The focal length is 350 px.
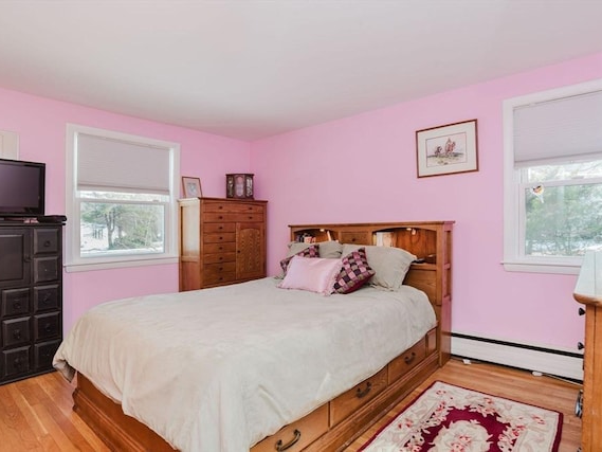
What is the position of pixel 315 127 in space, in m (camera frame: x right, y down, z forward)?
(0.18, -1.21, 4.34)

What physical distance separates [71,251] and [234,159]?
2286 millimetres

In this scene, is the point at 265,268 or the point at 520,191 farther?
the point at 265,268

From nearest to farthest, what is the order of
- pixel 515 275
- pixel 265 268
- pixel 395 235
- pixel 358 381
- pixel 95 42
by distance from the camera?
pixel 358 381
pixel 95 42
pixel 515 275
pixel 395 235
pixel 265 268

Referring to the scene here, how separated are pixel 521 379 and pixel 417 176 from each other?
1933 mm

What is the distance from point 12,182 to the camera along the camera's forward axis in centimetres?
303

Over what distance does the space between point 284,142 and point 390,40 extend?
8.22 ft

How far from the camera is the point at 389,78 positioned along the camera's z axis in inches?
117

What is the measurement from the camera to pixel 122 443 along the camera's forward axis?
6.14 ft

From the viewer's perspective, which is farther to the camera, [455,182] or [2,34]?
[455,182]

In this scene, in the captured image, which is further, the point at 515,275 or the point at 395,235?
the point at 395,235

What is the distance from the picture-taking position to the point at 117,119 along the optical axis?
3865mm

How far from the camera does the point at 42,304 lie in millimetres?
3051

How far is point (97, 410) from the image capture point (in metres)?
2.13

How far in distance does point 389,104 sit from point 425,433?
2.90 meters

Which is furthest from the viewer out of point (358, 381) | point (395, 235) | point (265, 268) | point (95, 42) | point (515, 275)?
point (265, 268)

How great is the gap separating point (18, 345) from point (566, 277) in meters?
4.38

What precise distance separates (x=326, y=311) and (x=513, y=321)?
181 centimetres

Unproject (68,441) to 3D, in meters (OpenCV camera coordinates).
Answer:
(-1.33, 1.23, 2.05)

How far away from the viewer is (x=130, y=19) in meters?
2.12

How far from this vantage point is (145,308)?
7.58ft

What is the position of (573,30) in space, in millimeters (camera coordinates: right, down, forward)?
(1742, -1249, 2220)

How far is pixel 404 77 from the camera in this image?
295 centimetres
